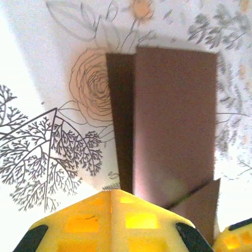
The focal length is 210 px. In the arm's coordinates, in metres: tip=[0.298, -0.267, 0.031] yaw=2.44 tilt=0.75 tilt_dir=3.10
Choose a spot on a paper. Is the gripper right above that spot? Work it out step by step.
Paper: at (174, 126)
Spot straight below the gripper: (93, 191)
Gap right in the picture ≈ 0.050 m
Gap up in the picture ≈ 0.032 m
Picture right, in the arm's axes = (cos(yaw), sin(yaw)) = (cos(2.44), sin(2.44)) = (-0.764, 0.645)
Picture up, in the arm's axes = (-sin(yaw), cos(yaw)) = (-0.645, -0.764)
Move = gap right · picture right + gap up · picture up = 0.050 · (-0.764, 0.645) + 0.032 · (-0.645, -0.764) = (-0.059, 0.008) m
Target = tip + move = (0.298, -0.267) + (-0.059, 0.008) = (0.239, -0.259) m
Distance to move = √((-0.059)² + 0.008²) = 0.060 m
Lined up (within 0.02 m)? 0.060 ≥ 0.02, so no
